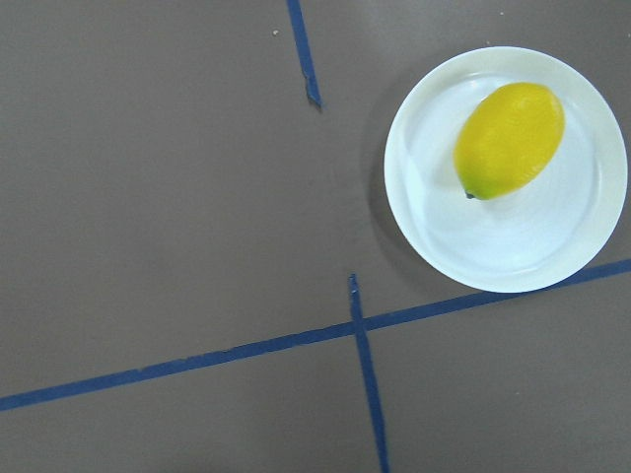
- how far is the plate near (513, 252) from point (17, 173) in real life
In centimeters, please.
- 39 cm
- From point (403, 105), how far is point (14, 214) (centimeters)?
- 30 cm
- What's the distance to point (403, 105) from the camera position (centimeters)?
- 34 cm
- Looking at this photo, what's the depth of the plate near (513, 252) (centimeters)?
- 36 cm
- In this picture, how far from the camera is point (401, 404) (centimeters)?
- 35 cm
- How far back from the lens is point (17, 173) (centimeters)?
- 35 cm
